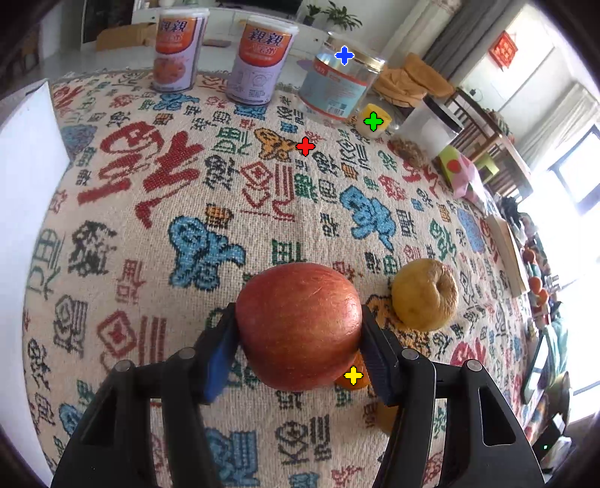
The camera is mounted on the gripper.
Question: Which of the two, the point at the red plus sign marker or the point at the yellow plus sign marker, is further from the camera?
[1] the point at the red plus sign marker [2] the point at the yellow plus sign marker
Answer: [1]

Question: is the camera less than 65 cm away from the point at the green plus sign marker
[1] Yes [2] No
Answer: [1]

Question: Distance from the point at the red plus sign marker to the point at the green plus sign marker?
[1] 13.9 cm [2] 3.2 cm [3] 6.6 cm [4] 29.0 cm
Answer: [1]

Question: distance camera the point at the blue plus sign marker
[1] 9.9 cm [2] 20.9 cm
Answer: [2]

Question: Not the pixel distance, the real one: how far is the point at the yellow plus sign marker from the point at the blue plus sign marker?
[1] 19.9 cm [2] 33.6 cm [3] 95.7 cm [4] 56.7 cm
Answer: [2]

